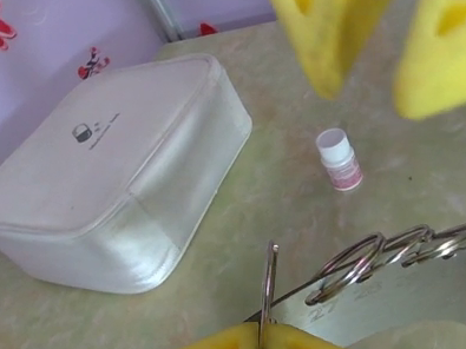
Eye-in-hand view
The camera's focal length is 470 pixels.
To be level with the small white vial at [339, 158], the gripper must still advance 27.4 cm.
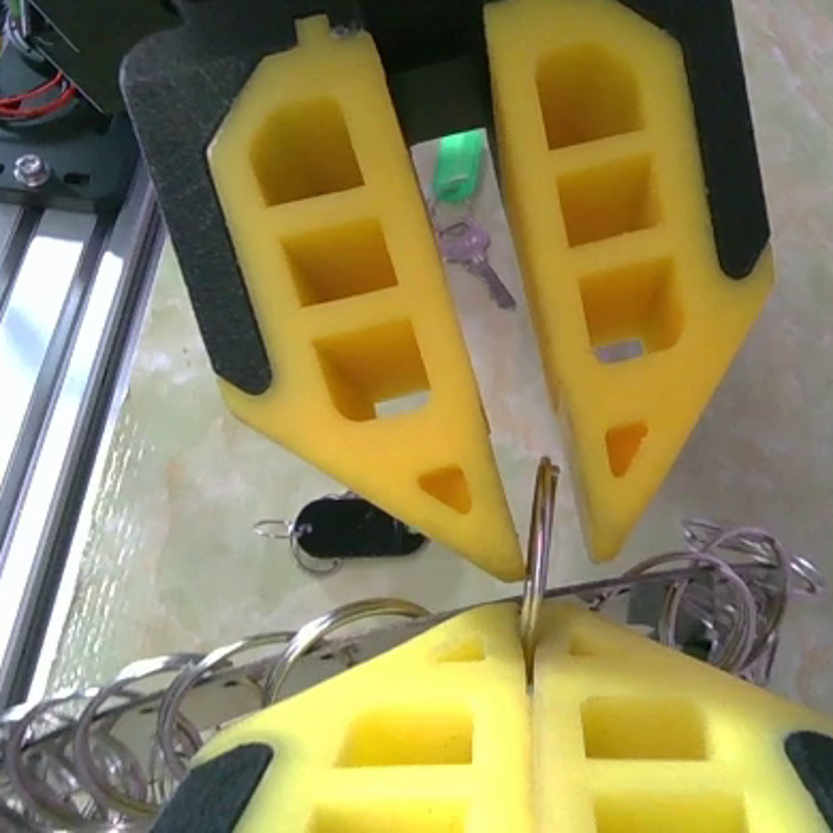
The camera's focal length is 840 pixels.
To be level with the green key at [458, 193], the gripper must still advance 31.5 cm.
